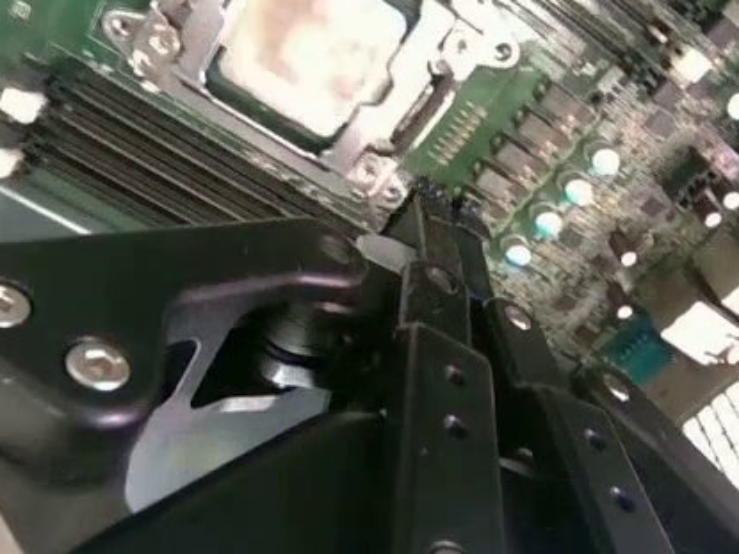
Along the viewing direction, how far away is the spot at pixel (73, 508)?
Looks like 6.7 centimetres.

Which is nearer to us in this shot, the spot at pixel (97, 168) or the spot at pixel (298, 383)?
Closer: the spot at pixel (298, 383)

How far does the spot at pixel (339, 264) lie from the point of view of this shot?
I'd estimate 10.8 centimetres.

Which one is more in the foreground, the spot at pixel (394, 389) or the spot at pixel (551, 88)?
That would be the spot at pixel (394, 389).

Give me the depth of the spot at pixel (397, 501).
It's 6.8 centimetres away.

